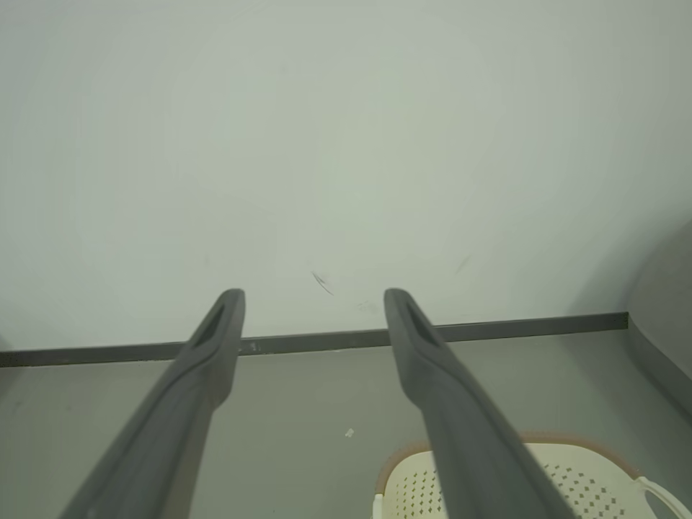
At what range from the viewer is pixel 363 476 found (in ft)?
1.666

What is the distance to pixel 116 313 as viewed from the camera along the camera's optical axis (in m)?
0.655

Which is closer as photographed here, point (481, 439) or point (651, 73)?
point (481, 439)

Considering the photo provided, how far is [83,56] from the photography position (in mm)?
411

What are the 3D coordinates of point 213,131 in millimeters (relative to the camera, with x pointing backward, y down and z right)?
(-480, -181, -187)

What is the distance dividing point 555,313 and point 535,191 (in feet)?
0.956

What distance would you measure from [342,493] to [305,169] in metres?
0.463

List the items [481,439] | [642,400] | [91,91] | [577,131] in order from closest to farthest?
[481,439], [91,91], [577,131], [642,400]

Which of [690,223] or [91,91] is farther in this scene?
[690,223]

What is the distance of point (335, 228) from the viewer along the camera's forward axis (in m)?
0.581

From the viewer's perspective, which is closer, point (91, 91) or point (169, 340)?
point (91, 91)

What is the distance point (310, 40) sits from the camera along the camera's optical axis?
42.5 centimetres

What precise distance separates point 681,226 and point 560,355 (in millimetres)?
302

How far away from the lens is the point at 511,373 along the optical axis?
65.1cm

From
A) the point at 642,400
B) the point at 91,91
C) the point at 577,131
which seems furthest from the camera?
the point at 642,400

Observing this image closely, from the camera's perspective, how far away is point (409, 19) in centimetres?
42.0

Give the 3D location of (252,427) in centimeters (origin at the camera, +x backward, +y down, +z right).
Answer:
(-56.8, 27.4, -15.2)

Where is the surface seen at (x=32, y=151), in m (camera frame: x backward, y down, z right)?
(-0.471, -0.160, -0.463)

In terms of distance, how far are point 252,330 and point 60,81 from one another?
19.94 inches

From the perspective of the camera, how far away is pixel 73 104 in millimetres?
442

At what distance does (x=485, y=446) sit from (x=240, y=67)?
49.3cm

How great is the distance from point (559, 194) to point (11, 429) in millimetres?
992

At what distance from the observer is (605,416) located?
580 mm
